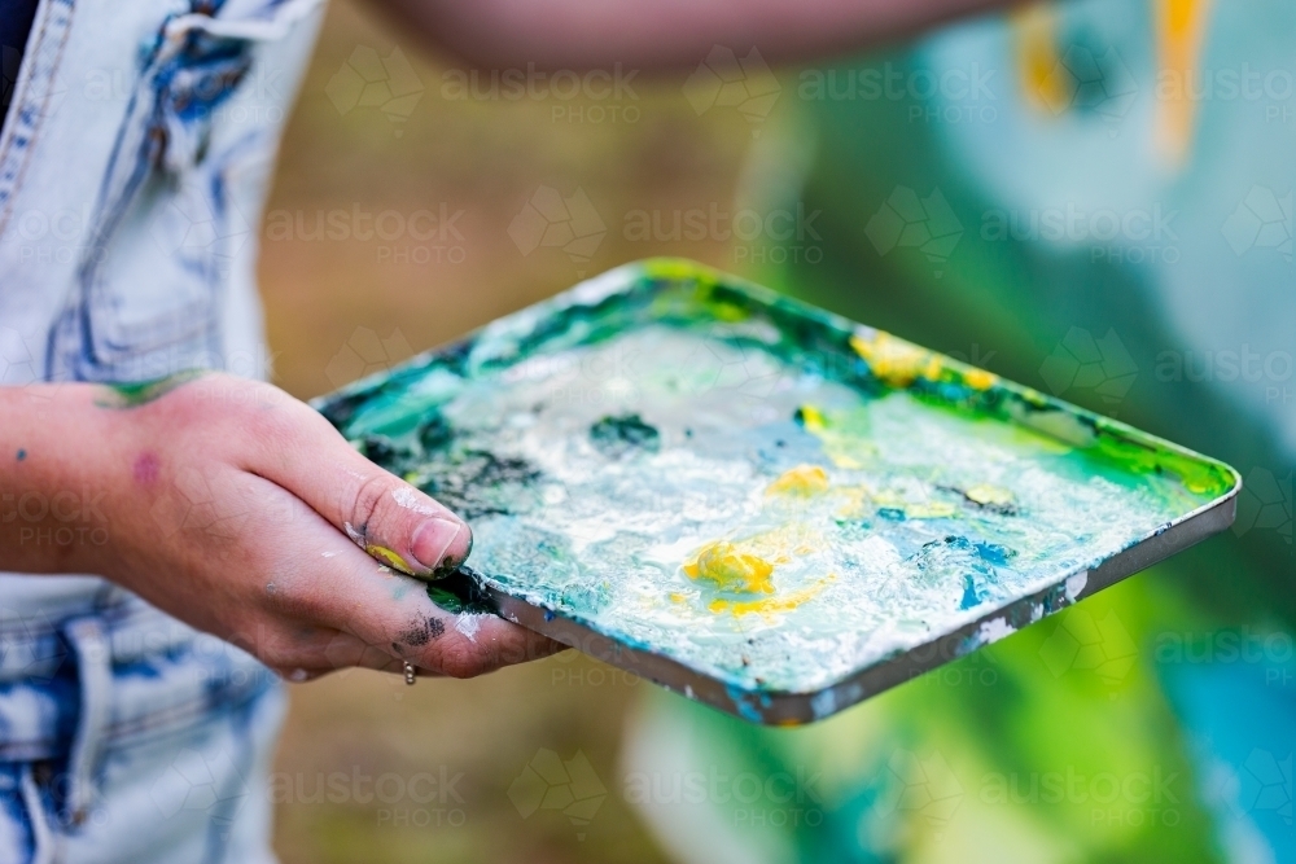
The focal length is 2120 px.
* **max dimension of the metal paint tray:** 11.4 inches
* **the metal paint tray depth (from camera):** 26.6 inches
